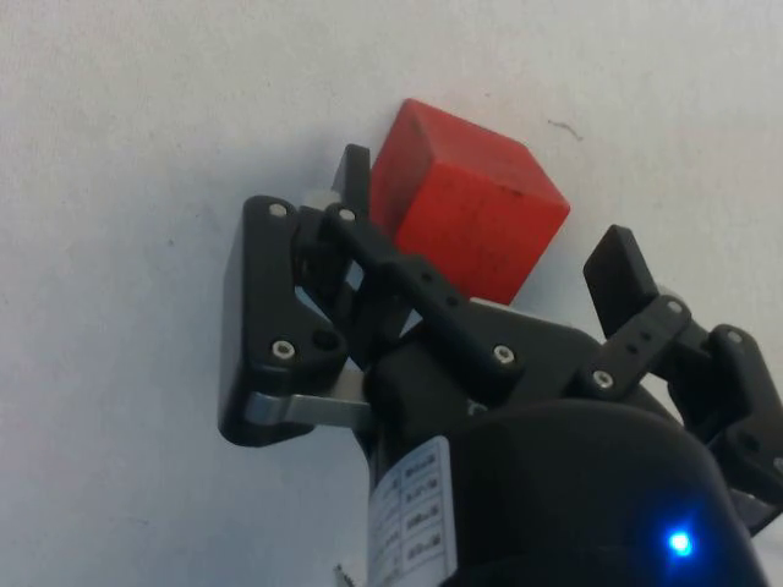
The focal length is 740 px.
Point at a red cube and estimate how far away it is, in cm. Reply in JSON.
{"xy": [460, 196], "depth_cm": 21.5}
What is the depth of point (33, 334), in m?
0.279
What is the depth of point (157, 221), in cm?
26.1
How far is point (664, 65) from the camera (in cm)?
25.9
